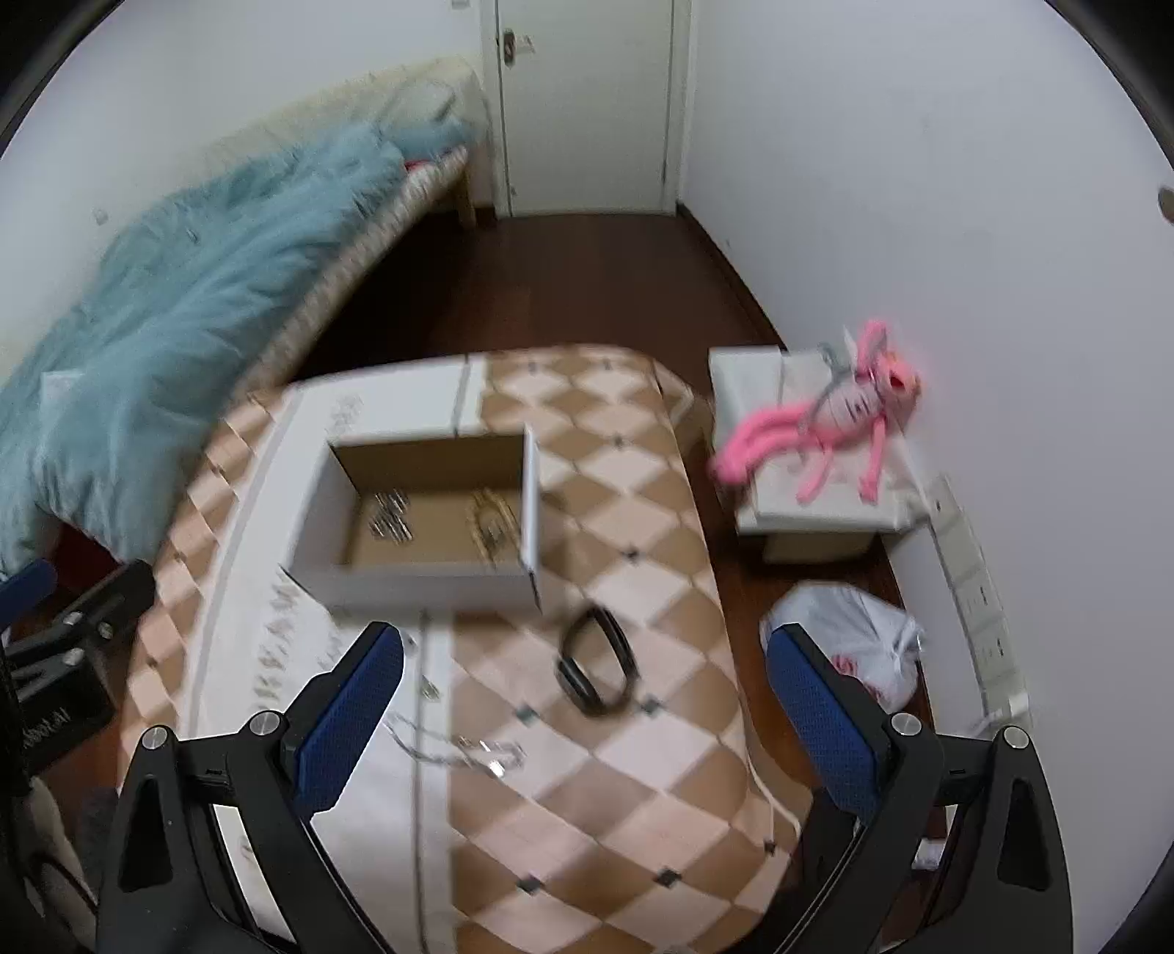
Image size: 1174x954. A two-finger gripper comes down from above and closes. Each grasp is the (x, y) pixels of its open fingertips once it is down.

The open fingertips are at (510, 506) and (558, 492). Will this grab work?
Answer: Yes

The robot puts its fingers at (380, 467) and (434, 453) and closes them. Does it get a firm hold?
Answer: No

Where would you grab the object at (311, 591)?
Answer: [[382, 622], [382, 558]]

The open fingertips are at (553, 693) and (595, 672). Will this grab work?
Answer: Yes

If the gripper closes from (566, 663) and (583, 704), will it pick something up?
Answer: No

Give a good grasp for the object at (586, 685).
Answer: [[561, 710], [599, 674]]

